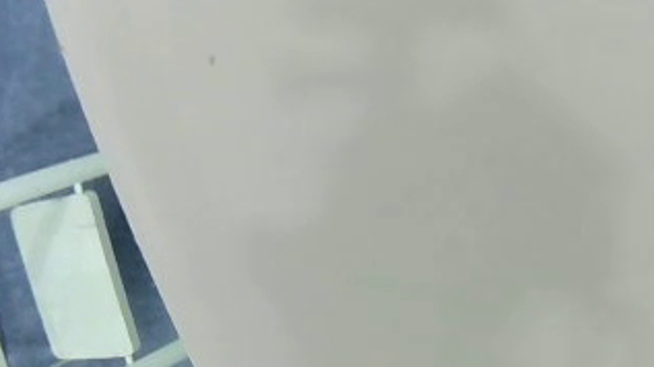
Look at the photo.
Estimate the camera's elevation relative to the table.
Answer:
11.5 in
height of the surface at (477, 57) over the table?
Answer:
0.0 in
